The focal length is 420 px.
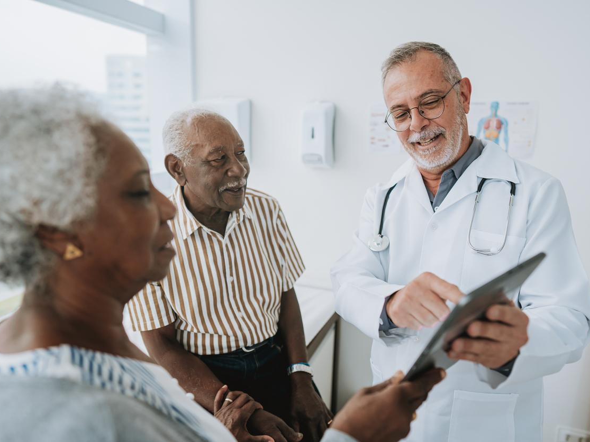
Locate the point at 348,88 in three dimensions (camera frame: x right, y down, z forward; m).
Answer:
(0.27, -0.65, 2.08)

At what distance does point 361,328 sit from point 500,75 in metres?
1.33

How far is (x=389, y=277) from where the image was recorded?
1369 millimetres

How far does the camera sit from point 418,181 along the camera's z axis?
1.36 meters

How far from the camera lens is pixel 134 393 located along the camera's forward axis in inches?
23.2

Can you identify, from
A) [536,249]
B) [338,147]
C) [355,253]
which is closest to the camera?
[536,249]

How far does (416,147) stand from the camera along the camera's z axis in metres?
1.31

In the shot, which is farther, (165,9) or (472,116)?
(165,9)

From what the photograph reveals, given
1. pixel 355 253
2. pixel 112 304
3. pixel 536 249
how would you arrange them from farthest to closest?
pixel 355 253, pixel 536 249, pixel 112 304

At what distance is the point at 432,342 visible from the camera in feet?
2.30

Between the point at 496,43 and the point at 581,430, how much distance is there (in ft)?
5.84

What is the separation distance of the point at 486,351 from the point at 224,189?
850mm

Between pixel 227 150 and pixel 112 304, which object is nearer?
pixel 112 304

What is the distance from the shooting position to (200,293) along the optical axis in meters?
1.31

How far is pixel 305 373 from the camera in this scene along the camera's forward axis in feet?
4.71

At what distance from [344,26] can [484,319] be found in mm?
1662

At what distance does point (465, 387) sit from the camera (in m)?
1.18

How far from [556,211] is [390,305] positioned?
0.52m

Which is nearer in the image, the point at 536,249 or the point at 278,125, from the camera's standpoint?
the point at 536,249

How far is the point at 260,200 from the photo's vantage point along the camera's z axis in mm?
1532

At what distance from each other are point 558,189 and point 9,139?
125 centimetres

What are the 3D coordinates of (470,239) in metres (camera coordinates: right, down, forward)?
(0.49, 0.05, 1.18)

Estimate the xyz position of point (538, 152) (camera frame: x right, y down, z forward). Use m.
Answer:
(1.06, -0.30, 1.83)
